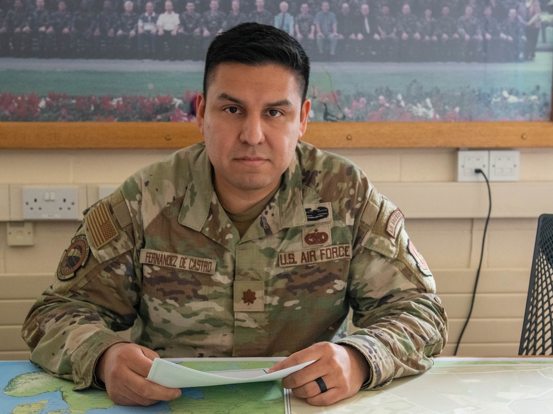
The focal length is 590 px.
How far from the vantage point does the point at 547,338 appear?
1561 mm

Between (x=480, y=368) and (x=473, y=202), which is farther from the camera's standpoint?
(x=473, y=202)

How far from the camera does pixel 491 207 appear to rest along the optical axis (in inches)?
81.4

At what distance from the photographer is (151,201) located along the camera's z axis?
1385mm

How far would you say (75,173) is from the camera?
194 cm

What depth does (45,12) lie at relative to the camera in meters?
1.87

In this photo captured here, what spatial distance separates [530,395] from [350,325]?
3.61 ft

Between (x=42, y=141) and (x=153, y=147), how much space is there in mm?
353

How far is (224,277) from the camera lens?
1.35 m

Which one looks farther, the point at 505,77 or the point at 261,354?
the point at 505,77

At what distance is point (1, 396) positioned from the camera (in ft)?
3.22

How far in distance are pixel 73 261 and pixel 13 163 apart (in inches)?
30.5

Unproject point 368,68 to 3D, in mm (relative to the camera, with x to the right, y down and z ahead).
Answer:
(302, -457, 2000)

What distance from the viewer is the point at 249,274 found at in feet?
4.43

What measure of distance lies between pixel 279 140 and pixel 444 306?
1.09m

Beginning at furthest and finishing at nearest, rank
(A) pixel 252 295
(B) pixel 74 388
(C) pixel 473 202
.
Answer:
1. (C) pixel 473 202
2. (A) pixel 252 295
3. (B) pixel 74 388

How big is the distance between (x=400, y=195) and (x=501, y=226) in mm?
395

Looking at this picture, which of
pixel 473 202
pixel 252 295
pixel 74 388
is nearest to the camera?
pixel 74 388

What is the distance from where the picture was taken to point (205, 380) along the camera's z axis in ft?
3.06

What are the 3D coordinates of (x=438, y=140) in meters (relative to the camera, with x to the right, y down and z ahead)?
(0.54, -0.22, 2.02)

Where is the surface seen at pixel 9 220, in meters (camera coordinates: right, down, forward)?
(-0.87, 0.04, 1.90)

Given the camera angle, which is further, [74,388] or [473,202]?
[473,202]

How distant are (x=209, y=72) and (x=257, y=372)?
2.31 feet
